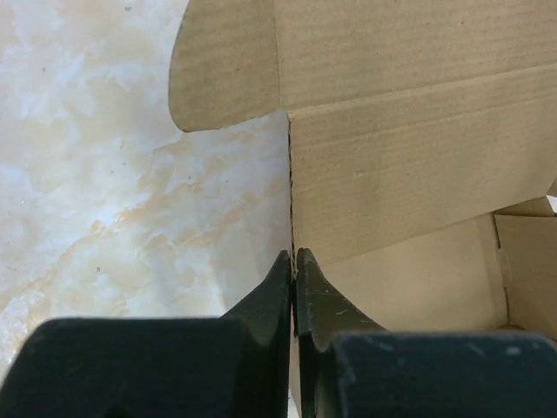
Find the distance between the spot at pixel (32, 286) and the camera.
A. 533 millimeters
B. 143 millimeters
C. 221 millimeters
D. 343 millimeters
C.
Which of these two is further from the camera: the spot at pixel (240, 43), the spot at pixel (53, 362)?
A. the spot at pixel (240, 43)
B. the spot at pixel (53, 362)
A.
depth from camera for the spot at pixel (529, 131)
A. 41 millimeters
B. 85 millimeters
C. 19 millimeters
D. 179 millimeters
D.
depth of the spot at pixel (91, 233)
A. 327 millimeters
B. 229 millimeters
B.
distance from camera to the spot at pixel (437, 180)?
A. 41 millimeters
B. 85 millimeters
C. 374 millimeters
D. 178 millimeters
D.
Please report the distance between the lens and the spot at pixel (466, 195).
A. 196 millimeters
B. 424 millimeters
A.
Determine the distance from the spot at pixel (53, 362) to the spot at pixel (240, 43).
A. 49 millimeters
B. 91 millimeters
B.
